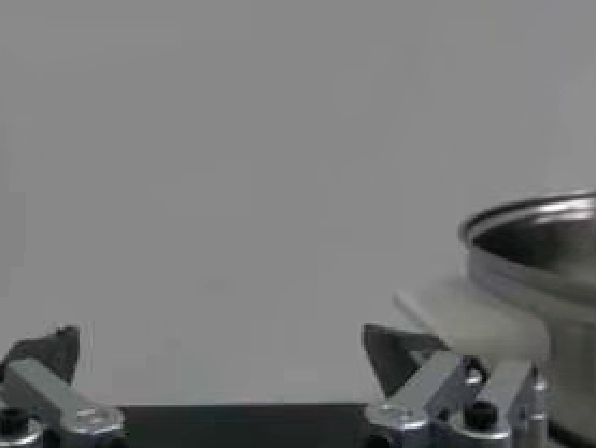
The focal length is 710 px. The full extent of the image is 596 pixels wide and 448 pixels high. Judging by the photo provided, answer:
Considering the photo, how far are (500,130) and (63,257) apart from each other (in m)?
0.422

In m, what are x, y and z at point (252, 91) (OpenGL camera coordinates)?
(-0.043, 0.120, -0.639)

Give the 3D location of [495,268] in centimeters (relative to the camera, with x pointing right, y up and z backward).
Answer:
(8.9, -2.0, -34.7)

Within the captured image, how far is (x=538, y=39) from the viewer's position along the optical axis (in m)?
0.666

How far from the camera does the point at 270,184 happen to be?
0.660m

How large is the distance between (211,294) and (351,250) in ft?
0.453

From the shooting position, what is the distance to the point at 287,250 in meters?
0.676

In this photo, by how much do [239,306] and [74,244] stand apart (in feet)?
0.551

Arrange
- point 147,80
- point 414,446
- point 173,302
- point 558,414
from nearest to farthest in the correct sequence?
point 414,446, point 558,414, point 147,80, point 173,302

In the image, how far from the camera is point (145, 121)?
63.0cm

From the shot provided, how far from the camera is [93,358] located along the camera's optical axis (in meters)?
0.672

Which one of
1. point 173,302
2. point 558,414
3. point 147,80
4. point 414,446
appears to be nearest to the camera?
point 414,446

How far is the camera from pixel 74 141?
0.625 meters

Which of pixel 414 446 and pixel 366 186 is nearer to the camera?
pixel 414 446

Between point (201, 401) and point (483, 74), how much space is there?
40.6cm

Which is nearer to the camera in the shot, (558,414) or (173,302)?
(558,414)

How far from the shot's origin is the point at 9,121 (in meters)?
0.612

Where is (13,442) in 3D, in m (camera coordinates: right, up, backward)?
(-0.062, -0.048, -0.151)

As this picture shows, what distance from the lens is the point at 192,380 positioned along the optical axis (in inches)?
27.22

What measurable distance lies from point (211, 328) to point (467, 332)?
1.285ft

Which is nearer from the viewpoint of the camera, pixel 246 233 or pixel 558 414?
pixel 558 414

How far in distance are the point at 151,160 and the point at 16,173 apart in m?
0.127

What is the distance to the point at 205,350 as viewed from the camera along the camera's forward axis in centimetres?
68.7
